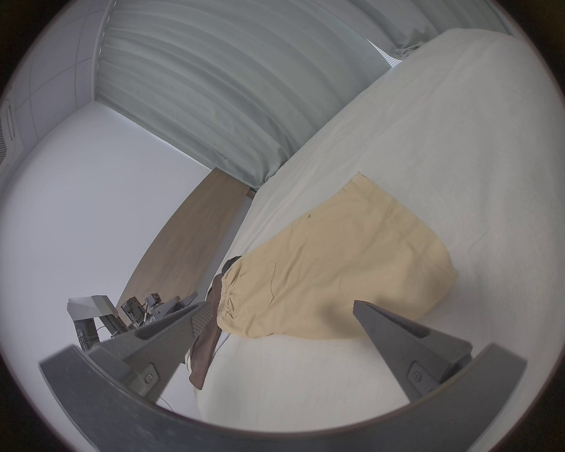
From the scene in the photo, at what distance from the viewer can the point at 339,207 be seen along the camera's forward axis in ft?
0.90

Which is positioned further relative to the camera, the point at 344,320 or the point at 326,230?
the point at 326,230

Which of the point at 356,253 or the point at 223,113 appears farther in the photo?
the point at 223,113

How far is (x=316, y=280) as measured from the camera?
0.22m

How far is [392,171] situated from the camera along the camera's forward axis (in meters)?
0.22

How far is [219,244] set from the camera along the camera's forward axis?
3.518 ft

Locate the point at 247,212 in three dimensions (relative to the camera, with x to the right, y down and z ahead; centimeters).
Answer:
(-28.1, -11.8, 123.4)

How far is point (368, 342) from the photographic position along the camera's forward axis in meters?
0.12

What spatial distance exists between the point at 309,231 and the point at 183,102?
1408 mm

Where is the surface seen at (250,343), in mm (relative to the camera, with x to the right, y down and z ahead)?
(-69, 259, 285)

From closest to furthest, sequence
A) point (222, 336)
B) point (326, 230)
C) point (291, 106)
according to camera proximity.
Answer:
1. point (326, 230)
2. point (222, 336)
3. point (291, 106)

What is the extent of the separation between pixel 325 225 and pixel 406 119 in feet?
1.01

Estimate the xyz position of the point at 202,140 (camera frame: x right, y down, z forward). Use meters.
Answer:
(-0.691, -0.751, 1.131)

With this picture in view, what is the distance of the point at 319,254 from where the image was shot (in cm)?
26.3

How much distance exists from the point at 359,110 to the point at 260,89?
665 mm

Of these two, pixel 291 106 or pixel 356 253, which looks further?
pixel 291 106

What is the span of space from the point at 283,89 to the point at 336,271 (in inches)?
42.47

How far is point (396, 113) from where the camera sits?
0.28 m

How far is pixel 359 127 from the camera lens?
0.41 metres

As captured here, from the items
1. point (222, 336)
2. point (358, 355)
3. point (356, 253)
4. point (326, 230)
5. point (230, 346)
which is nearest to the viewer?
point (358, 355)

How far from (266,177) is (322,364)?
1.34 meters

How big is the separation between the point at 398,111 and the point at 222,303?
704 mm

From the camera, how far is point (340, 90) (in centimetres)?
69.2
